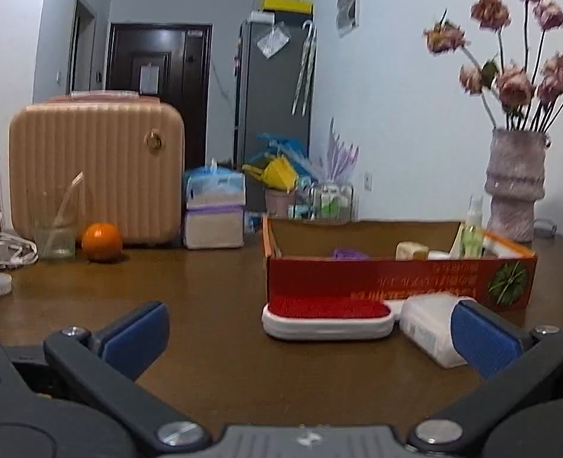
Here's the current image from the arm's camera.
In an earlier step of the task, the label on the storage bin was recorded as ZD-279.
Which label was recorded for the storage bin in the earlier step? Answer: ZD-279
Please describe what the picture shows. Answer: The picture shows a gripper with blue pads facing a brown table that holds a red open box, a ribbed case, an orange fruit and a vase of flowers, with a dark door in the background.
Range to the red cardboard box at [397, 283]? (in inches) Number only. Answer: 18.1
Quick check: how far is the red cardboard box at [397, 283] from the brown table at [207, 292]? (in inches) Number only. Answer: 8.9
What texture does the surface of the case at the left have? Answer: The case has a surface of vertical ribs.
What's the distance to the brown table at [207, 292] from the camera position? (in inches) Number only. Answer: 21.1
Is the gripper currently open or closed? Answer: It is open.
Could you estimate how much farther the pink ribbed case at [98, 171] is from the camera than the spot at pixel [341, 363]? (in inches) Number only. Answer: 11.0
